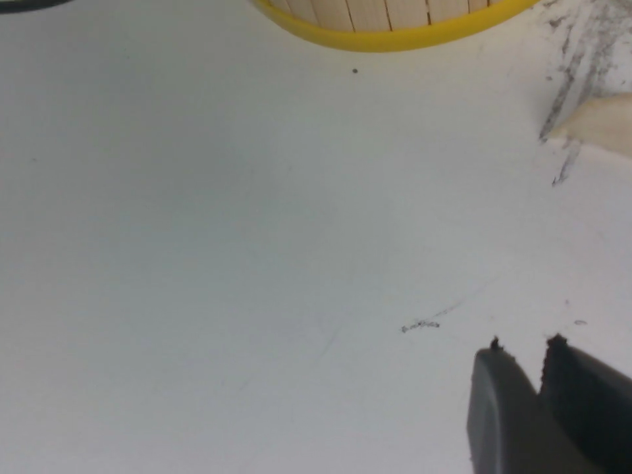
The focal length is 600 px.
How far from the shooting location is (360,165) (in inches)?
11.97

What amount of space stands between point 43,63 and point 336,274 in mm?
262

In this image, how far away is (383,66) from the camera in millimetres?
320

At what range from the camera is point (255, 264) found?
0.992 feet

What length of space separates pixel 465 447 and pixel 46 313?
0.761 feet

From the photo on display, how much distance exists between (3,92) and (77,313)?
7.10 inches

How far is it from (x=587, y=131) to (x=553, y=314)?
80 mm

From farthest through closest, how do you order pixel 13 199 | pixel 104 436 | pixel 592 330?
pixel 13 199 > pixel 104 436 > pixel 592 330

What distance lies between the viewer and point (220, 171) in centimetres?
32.8

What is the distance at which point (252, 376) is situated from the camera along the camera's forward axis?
28.3 cm

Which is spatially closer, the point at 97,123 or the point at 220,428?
the point at 220,428

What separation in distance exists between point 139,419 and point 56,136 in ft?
0.624

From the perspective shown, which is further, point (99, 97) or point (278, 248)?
point (99, 97)

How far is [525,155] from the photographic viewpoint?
281mm

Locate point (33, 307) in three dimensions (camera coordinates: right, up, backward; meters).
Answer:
(-0.161, -0.040, -0.334)

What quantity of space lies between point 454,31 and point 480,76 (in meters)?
0.025

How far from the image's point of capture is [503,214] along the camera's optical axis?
0.902 ft

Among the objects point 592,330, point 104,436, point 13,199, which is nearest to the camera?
point 592,330

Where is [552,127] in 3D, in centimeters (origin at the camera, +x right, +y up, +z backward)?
(10.9, 5.0, -28.2)

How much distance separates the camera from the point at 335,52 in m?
0.332

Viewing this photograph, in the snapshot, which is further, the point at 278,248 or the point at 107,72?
the point at 107,72

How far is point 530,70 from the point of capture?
11.61 inches

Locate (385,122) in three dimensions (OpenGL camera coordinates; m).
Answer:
(0.035, 0.058, -0.308)
